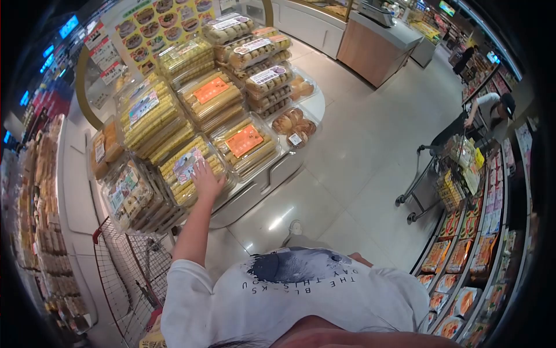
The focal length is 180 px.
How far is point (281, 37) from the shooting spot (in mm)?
755

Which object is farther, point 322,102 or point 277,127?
point 322,102

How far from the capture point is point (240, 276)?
26.4cm

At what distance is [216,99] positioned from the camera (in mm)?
601

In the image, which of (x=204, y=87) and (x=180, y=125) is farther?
(x=204, y=87)

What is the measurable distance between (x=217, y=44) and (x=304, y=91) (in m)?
0.521

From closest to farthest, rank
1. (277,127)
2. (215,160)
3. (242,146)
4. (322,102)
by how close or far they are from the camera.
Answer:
1. (215,160)
2. (242,146)
3. (277,127)
4. (322,102)

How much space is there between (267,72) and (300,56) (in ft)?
6.053

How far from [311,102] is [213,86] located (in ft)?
1.682

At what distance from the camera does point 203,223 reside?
0.426 m

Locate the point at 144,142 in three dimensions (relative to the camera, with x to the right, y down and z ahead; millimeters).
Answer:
(-414, -94, 461)

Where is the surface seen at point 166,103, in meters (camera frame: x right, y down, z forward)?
(-0.319, -0.207, 0.439)

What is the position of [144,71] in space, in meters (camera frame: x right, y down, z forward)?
(-0.576, -0.453, 0.551)

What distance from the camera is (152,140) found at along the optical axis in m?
0.483

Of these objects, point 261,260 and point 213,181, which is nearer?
point 261,260

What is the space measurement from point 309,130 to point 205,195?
0.552 m

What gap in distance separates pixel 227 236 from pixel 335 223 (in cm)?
82.0

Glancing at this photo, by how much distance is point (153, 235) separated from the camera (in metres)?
0.595

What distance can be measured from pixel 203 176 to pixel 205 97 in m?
0.307

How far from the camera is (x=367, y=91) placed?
212.5 cm

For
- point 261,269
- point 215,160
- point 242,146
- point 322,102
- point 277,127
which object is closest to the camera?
point 261,269

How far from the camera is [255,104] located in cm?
73.4

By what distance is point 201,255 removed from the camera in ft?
1.235
